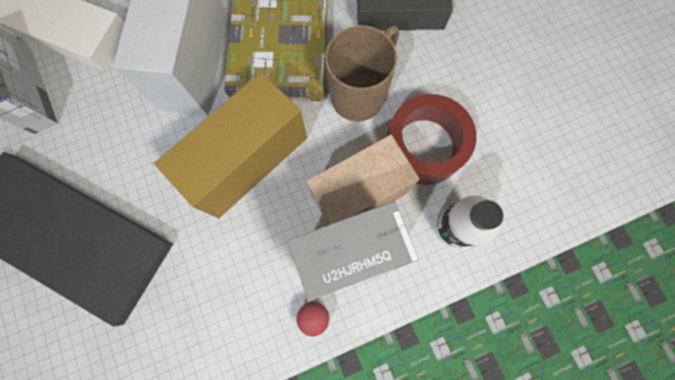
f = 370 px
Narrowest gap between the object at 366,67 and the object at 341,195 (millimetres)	53
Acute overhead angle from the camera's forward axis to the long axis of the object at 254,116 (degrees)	48
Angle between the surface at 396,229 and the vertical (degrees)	90
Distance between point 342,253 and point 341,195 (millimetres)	99
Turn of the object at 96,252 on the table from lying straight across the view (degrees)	28
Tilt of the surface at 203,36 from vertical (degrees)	0
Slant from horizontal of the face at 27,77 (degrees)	90
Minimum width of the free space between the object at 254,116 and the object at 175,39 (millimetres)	54
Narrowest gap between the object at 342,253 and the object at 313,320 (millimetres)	10
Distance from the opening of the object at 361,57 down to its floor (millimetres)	97
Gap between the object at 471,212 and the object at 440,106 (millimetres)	35
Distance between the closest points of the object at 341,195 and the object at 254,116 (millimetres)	62
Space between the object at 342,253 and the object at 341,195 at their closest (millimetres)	5
